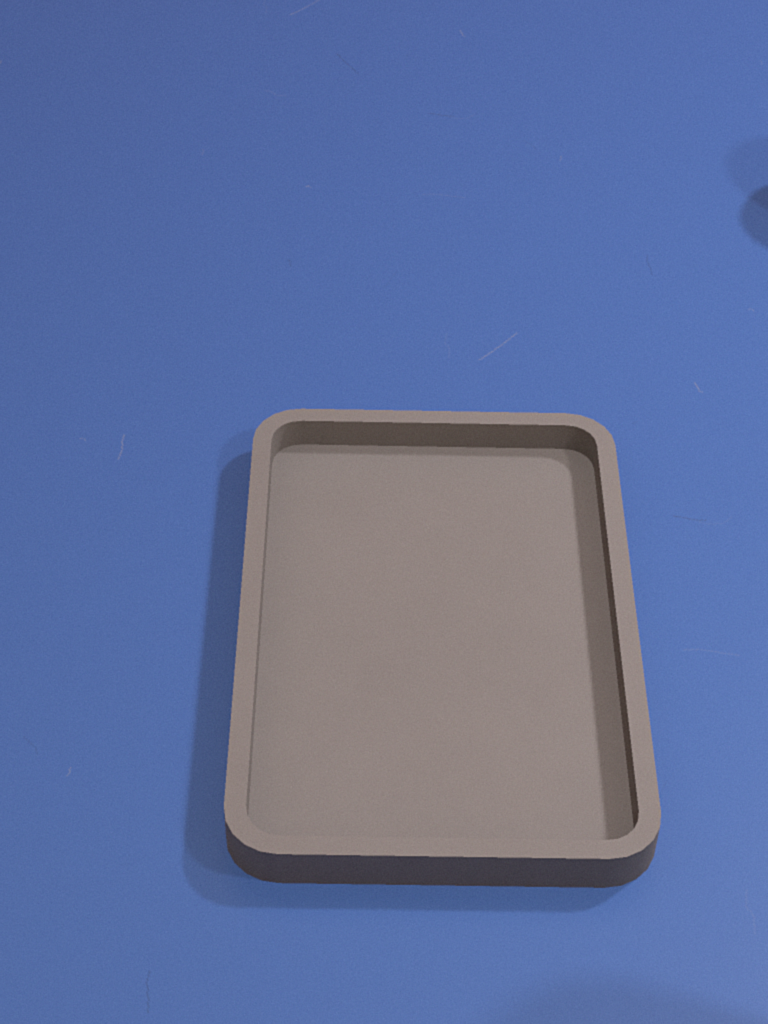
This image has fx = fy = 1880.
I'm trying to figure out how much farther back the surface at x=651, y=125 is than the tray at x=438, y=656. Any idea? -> 227 mm
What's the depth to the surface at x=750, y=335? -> 722 mm
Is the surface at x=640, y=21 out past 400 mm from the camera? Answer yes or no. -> yes
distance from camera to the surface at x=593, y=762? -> 569 mm
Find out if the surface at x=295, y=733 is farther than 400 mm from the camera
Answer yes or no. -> yes
